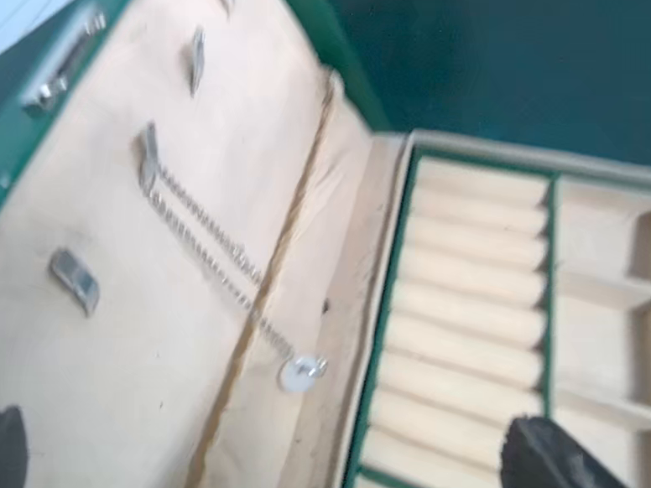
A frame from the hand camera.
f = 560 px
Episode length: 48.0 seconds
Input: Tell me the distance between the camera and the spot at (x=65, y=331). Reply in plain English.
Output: About 14.2 cm from the camera.
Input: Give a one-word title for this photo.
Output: Jewelry
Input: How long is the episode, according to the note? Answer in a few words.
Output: 48.0 seconds
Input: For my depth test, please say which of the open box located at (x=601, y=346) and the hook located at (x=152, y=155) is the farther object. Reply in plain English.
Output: The open box is the farther one.
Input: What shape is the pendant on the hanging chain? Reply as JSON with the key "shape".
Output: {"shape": "round"}
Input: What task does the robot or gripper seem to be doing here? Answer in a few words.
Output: Handling jewelry in a jewelry box
